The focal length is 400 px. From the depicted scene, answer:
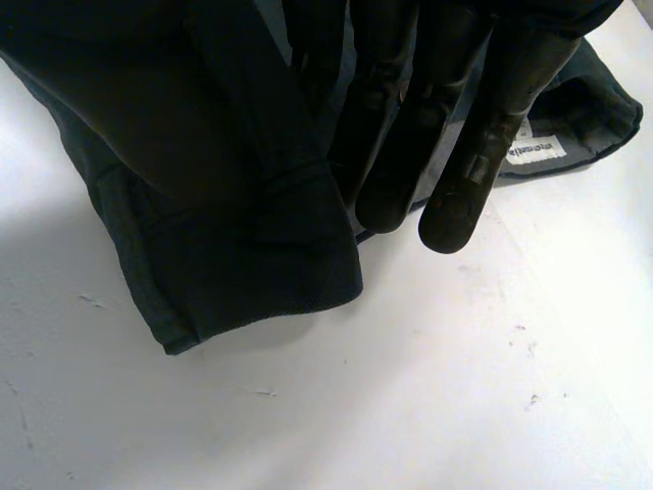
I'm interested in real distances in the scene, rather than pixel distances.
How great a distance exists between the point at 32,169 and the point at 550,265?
25.8 cm

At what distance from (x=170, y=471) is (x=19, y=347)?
57 millimetres

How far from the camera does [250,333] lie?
145 mm

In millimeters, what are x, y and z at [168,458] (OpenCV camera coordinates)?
(-47, 66, 122)

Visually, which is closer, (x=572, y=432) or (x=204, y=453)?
(x=204, y=453)

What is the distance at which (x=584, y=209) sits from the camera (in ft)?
0.913

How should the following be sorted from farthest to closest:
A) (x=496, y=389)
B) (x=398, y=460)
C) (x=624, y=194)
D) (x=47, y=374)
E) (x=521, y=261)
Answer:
1. (x=624, y=194)
2. (x=521, y=261)
3. (x=496, y=389)
4. (x=398, y=460)
5. (x=47, y=374)

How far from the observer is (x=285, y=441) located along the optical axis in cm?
13.7

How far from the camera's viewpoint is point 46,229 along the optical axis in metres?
0.128

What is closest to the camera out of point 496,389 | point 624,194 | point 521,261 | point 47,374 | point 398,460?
point 47,374

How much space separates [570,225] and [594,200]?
1.80 inches

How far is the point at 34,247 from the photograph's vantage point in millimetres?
125

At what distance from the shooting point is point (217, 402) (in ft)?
0.435

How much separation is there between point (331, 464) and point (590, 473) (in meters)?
0.142

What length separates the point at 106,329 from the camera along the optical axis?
0.126 metres

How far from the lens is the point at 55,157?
0.453 feet

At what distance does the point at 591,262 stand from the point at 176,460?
0.868ft

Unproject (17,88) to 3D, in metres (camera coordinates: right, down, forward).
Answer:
(-0.108, -0.055, 0.141)

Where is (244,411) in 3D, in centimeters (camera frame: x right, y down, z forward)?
(-2.6, 5.7, 13.5)

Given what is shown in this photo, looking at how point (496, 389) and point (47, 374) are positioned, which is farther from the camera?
point (496, 389)

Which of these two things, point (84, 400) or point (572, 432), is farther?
point (572, 432)

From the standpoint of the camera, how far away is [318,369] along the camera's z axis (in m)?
0.151
